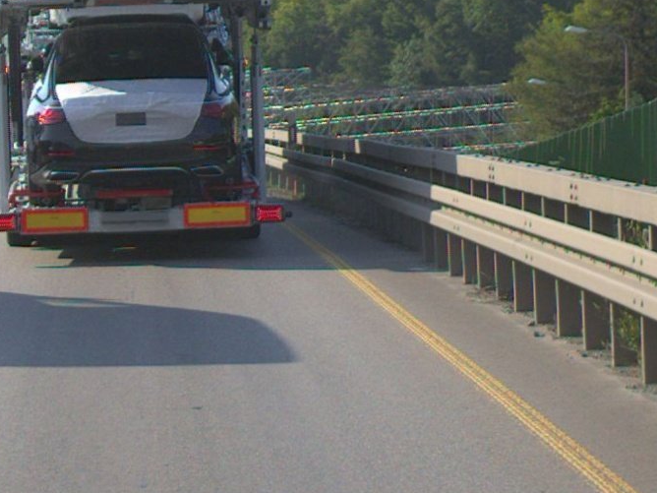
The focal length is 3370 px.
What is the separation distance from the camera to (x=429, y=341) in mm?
19318

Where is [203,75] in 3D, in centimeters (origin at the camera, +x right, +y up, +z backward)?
(-105, 142, -2810)

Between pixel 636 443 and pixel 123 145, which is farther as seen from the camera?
pixel 123 145

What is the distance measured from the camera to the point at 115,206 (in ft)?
93.8

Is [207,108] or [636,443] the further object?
[207,108]

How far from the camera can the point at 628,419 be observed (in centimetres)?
1501

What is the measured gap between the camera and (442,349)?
18752 millimetres

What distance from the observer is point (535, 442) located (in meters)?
14.2

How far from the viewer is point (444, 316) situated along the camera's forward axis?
20969 millimetres

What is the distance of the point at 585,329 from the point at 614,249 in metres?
1.95

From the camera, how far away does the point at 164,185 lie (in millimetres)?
29783

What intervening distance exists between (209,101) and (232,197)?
8.20 ft

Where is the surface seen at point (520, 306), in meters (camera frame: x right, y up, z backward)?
(1.25, -0.39, -22.04)

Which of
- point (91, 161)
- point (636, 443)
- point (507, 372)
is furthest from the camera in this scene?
point (91, 161)

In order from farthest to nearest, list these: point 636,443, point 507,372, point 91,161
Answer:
1. point 91,161
2. point 507,372
3. point 636,443

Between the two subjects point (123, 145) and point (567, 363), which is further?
point (123, 145)

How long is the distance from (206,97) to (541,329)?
27.5 feet

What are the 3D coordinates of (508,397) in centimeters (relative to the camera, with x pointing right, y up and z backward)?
(85, -70, -1597)

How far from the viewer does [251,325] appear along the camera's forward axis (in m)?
20.7

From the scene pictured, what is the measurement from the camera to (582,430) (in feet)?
47.7

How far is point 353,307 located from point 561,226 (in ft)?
9.35

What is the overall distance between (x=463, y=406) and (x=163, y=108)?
12.7m

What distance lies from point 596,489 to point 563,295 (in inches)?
339
